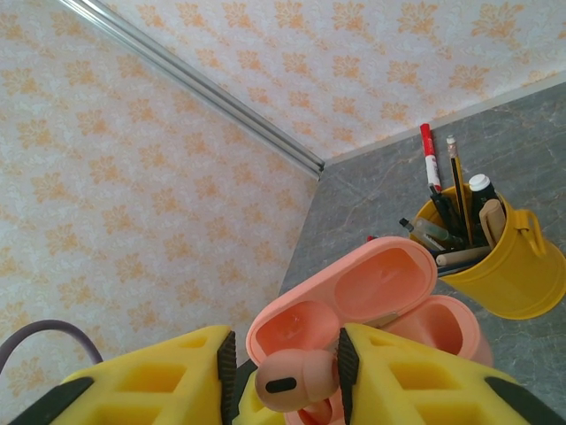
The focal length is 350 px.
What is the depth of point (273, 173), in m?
0.84
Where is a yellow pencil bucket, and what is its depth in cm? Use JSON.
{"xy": [517, 282], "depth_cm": 29.5}
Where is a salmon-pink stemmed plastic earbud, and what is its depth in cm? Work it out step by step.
Pixel: (295, 378)
Edge pixels: (256, 380), (338, 380)
Apparent size = 338 - 256 = 82 px
True size ≈ 2.1 cm
Depth = focal length * true size / apparent size = 350 * 2.1 / 82 = 9.0 cm
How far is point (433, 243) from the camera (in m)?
0.34
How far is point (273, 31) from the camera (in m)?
0.57
